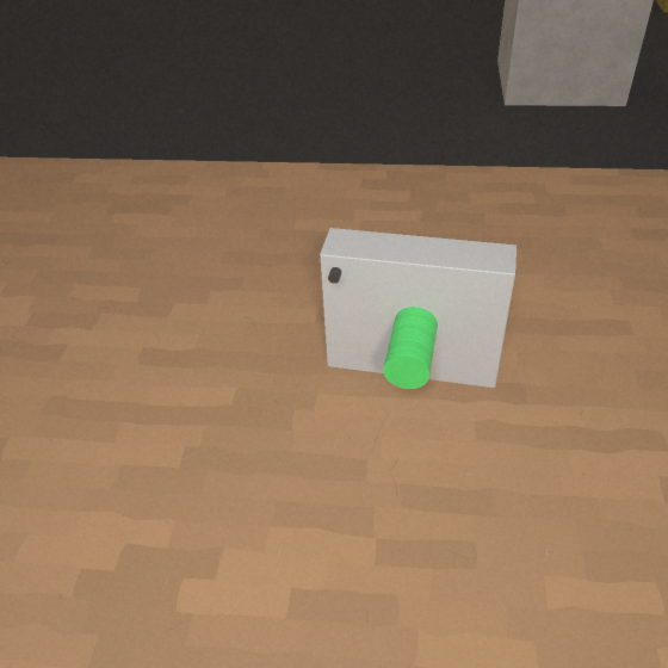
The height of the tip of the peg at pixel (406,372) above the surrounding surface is 3.9 centimeters.
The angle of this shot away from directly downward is 47 degrees.
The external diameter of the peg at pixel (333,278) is 0.6 centimeters.
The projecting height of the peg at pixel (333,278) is 0.6 centimeters.
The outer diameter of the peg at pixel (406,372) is 2.4 centimeters.
